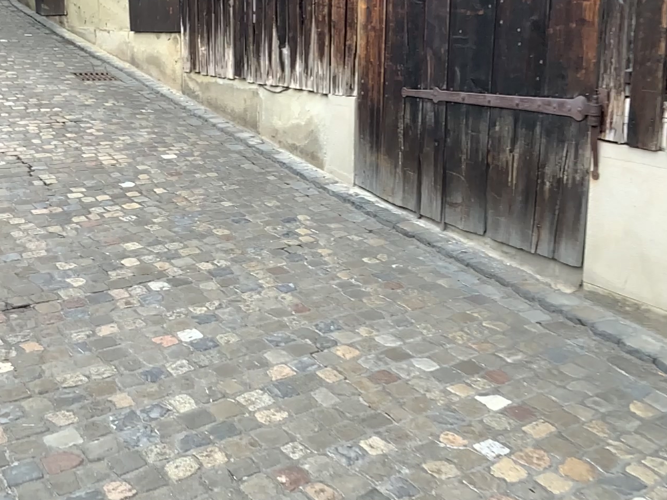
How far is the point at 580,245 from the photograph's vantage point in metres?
3.58

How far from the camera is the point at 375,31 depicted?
15.3 ft

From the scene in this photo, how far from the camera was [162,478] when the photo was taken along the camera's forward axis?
230 centimetres

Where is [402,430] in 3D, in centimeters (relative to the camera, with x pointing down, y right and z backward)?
(55, 21, -262)

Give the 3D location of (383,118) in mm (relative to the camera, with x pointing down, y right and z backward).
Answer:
(-735, 277, -4715)

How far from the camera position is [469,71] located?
158 inches

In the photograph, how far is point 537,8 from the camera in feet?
11.7

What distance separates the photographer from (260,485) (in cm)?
231

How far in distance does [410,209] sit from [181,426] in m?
2.42

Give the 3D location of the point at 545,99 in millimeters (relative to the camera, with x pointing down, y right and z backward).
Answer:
(-641, 893, -3611)

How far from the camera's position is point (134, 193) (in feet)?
15.7

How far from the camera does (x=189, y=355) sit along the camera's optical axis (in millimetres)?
2980

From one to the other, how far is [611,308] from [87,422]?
211 cm

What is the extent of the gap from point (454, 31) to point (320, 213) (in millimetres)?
1235

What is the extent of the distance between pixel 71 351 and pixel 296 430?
0.92 metres

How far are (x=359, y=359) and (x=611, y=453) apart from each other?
90 centimetres

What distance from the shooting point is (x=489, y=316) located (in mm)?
3470
